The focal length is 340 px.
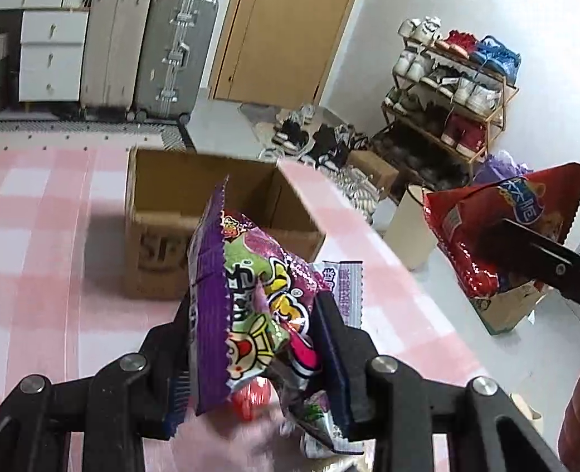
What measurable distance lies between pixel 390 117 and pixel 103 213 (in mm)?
2796

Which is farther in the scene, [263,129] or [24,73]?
[263,129]

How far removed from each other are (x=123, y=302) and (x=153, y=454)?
0.218 m

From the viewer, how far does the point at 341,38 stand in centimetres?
313.3

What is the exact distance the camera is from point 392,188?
2.550m

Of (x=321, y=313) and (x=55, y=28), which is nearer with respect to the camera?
(x=321, y=313)

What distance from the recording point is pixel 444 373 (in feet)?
1.703

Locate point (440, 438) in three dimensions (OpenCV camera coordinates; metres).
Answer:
(0.174, 0.230, 0.313)

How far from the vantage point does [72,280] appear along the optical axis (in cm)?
41.1

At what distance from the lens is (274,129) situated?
2.956 m

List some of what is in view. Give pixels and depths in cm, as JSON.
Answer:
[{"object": "open brown box", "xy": [165, 253], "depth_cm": 42.7}, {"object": "checked cloth", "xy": [7, 261], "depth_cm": 37.7}, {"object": "crinkly purple bag", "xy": [252, 312], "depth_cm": 9.8}]

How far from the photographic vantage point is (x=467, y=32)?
82.69 inches

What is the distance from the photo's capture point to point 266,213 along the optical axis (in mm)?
617

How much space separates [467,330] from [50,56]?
300.5cm

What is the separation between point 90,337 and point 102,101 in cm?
210.0

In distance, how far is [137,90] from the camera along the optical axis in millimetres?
1967

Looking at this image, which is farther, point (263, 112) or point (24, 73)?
point (263, 112)

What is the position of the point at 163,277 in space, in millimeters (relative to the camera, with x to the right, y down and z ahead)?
(-172, 58, 448)
